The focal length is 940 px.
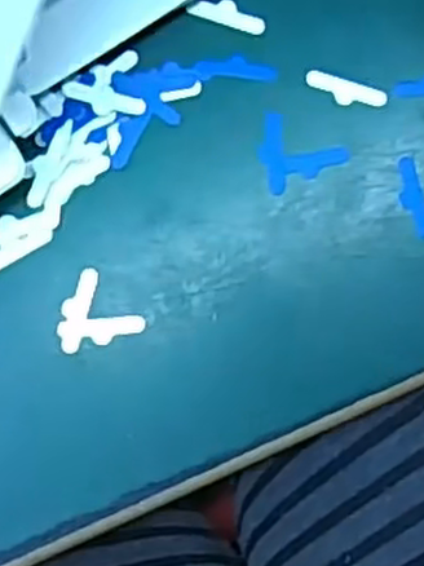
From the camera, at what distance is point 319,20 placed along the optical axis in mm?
303

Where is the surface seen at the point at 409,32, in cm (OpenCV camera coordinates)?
(6.5, -8.3, 30.5)

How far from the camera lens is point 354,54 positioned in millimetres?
303

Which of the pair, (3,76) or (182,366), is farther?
(182,366)

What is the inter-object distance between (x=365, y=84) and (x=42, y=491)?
0.16 metres

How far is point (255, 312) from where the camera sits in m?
0.30

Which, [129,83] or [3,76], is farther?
[129,83]

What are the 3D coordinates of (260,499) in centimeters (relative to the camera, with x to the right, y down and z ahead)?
(2.4, 10.6, 47.1)

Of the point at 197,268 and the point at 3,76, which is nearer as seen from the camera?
the point at 3,76

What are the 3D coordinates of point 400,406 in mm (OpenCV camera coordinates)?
(84, 55, 421)

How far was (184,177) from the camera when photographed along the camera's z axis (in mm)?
303

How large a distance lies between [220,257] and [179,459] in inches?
2.53

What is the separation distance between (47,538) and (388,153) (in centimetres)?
16.1

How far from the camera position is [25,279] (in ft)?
0.99

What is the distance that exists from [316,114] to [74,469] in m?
0.14

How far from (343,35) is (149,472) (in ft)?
0.50

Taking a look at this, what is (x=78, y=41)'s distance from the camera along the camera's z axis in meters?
0.29

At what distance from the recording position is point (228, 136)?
0.30m

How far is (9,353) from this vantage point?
30.2 cm

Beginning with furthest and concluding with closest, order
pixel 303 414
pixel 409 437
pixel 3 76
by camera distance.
pixel 409 437 > pixel 303 414 > pixel 3 76

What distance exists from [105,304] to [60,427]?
4.0cm

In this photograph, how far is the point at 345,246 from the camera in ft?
0.98

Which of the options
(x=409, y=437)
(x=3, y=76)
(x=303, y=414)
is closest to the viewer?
(x=3, y=76)
